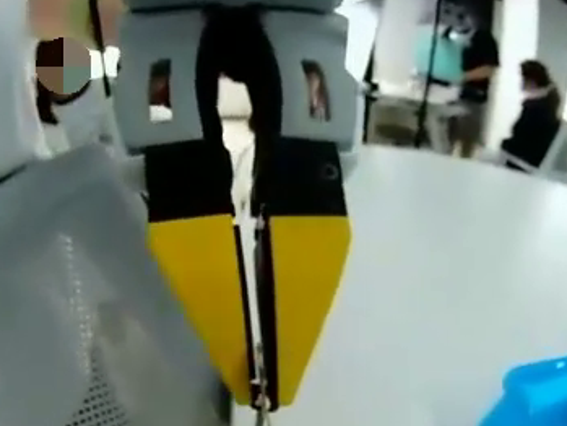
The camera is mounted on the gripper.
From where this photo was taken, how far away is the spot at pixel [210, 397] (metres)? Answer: 0.185 metres.
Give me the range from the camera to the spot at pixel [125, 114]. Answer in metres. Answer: 0.088 metres.
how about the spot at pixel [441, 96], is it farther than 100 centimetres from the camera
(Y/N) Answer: Y.
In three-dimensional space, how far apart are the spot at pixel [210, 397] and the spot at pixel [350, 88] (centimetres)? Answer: 18.4 centimetres.
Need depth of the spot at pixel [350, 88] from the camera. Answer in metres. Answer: 0.106 metres.
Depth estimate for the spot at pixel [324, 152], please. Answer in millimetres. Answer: 96 millimetres.
